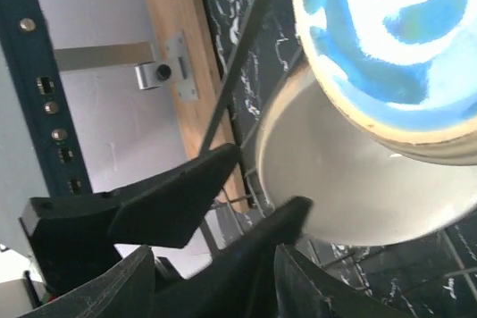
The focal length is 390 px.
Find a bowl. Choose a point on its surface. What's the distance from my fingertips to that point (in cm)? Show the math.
Where the fingertips would meet: pixel (199, 246), depth ≈ 14.9 cm
Bowl: pixel (384, 214), depth ≈ 17.6 cm
Ahead = object depth - fingertip depth = 17.6 - 14.9 = 2.7 cm
Right of the fingertips ≈ 8.3 cm
Down from the fingertips ≈ -1.1 cm
Distance = √(ahead² + right² + down²) = √(2.7² + 8.3² + (-1.1)²) = 8.8 cm
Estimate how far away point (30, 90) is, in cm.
32.7
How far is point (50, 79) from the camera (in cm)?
33.6
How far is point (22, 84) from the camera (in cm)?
32.3
